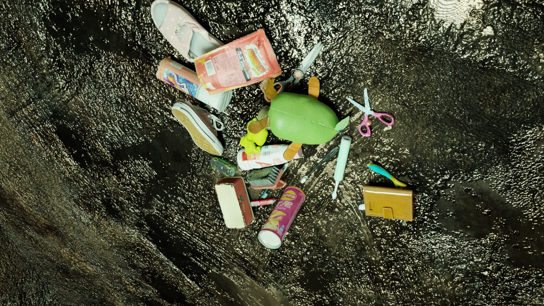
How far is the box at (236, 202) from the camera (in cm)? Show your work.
Opposite edges: (227, 177), (242, 228)
Real size across the view ≈ 17.8 cm
Apparent size = √((242 - 227)² + (228 - 177)²) = 53 px
Focal length ≈ 390 px
Depth = focal length · real size / apparent size = 390 · 17.8 / 53 = 131.0 cm
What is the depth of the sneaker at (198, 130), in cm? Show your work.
Opposite edges: (171, 107), (223, 150)
Real size across the view ≈ 20.3 cm
Apparent size = √((223 - 171)² + (150 - 107)²) = 67 px
Depth = focal length · real size / apparent size = 390 · 20.3 / 67 = 118.2 cm
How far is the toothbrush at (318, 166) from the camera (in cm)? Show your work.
Opposite edges: (300, 182), (338, 146)
Real size across the view ≈ 15.3 cm
Apparent size = √((338 - 300)² + (182 - 146)²) = 52 px
Depth = focal length · real size / apparent size = 390 · 15.3 / 52 = 114.8 cm
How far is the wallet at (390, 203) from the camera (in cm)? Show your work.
Opposite edges: (363, 200), (412, 206)
Real size across the view ≈ 13.7 cm
Apparent size = √((412 - 363)² + (206 - 200)²) = 49 px
Depth = focal length · real size / apparent size = 390 · 13.7 / 49 = 109.0 cm
